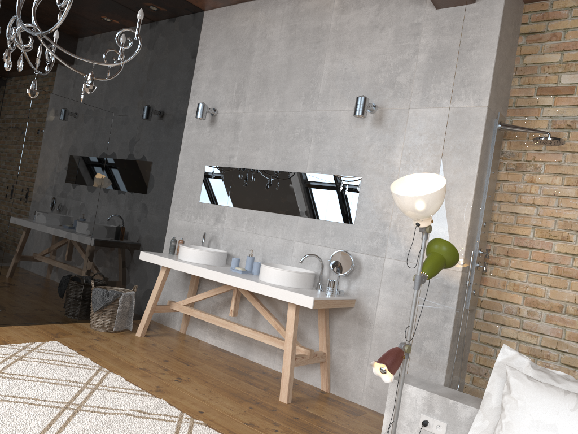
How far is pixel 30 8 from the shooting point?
13.3 ft

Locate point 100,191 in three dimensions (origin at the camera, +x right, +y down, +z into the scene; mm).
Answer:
(-1776, -236, 4710)

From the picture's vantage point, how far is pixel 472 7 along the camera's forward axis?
2880mm

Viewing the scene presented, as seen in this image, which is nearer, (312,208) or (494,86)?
(494,86)

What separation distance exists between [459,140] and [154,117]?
3.28m

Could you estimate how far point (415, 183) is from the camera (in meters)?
2.51

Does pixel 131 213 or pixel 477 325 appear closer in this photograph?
pixel 477 325

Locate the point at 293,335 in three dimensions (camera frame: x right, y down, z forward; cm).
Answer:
(3, 84, 356)

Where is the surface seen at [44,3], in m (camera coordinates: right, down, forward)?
(-2.02, -1.76, 4.14)

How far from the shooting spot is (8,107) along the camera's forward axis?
13.2 ft

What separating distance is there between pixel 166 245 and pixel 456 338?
136 inches

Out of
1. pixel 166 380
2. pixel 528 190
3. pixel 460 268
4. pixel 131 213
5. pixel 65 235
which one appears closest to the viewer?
pixel 528 190

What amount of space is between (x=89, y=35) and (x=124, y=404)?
320 centimetres

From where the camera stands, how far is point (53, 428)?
8.26 ft

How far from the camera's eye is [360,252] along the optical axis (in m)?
3.86

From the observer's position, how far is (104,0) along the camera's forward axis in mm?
4526

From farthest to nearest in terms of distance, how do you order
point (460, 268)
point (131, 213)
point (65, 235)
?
point (131, 213) → point (65, 235) → point (460, 268)

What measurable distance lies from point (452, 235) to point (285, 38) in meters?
2.71

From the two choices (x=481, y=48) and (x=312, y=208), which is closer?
(x=481, y=48)

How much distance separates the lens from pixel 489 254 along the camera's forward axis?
2654 mm

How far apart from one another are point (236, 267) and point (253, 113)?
152 cm

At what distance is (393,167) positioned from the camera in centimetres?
377

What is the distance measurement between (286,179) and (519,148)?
2.16m
